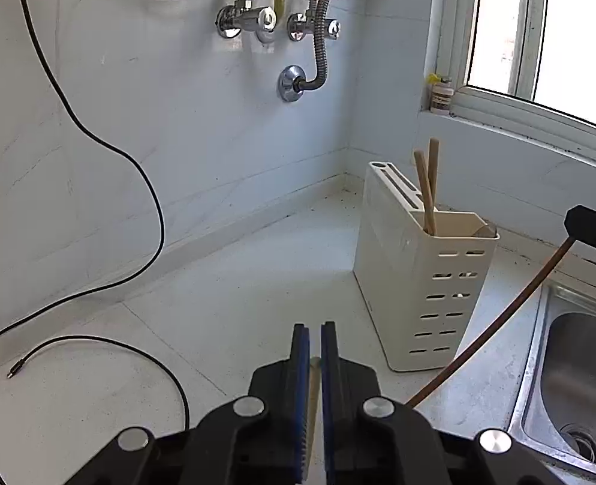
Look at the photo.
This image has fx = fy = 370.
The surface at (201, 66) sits 44 cm from the camera.
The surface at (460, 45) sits 63 cm from the camera.
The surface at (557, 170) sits 55 cm from the camera.
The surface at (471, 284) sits 32 cm from the camera.
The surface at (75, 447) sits 26 cm from the camera.
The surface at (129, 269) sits 47 cm from the camera.
